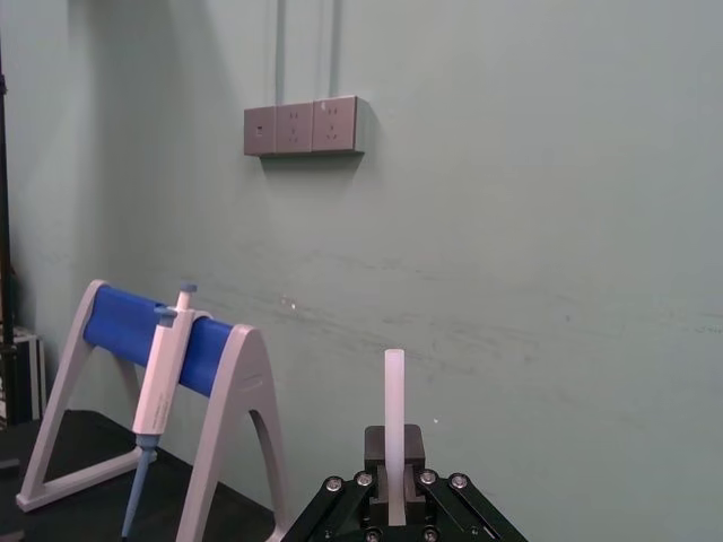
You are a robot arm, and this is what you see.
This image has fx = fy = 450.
Input: Camera-to-spot at column 447, row 473 range?
Output: about 71 cm
Input: How far is the spot at column 49, row 421 from where the picture was taken?
Output: about 53 cm
Input: How much distance lies between the spot at column 320, row 376 and the spot at column 34, row 106, point to point?
Output: about 133 cm
Input: How much farther into the scene does the spot at column 20, row 381 lie than the spot at column 287, row 396?
Output: about 47 cm
Input: From where the camera stands, is the spot at column 28, row 115 or the spot at column 320, row 376 closer?
Output: the spot at column 320, row 376
Input: What's the camera depth reading for the spot at column 34, row 106?
Output: about 140 cm
Input: distance from the spot at column 49, row 421 to the spot at column 28, row 115?
Output: about 133 cm
Input: Checking: how far is the spot at column 20, row 381 from the spot at column 447, row 473?
Output: about 136 cm
